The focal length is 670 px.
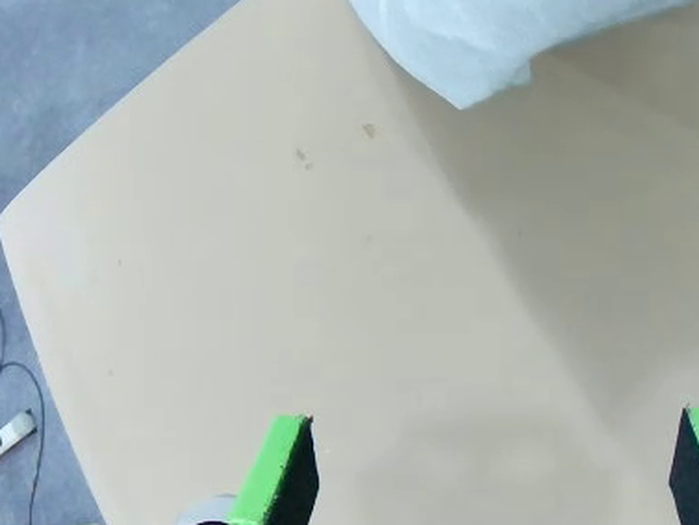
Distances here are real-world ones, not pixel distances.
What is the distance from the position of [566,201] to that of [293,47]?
0.26 metres

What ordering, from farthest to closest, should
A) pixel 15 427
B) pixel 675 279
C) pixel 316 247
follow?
pixel 15 427, pixel 316 247, pixel 675 279

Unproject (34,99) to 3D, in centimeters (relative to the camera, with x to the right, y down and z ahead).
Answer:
(-100.3, -49.8, 191.8)

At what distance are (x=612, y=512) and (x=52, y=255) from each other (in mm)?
526

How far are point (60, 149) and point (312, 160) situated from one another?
1.57 m

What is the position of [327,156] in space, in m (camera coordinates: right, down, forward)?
(-0.017, -0.080, 0.507)

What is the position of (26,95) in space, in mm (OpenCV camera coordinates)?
(-1041, -516, 1936)

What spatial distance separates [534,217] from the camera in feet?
1.45

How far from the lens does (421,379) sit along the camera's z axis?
454 millimetres

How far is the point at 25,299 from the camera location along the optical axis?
607 millimetres

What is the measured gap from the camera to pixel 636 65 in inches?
16.88

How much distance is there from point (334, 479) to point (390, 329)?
0.382ft

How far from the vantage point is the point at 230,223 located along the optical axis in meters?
0.53

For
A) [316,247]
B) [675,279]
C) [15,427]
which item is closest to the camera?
[675,279]

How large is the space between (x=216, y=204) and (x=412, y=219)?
167mm

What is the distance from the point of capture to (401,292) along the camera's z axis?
469 mm

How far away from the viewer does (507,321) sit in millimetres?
438

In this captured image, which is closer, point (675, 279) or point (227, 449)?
point (675, 279)

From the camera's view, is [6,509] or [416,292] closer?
[416,292]

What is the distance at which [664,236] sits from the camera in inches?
16.03

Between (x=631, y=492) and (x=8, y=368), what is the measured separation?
6.072ft

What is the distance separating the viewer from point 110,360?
55.6cm

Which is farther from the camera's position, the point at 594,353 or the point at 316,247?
the point at 316,247
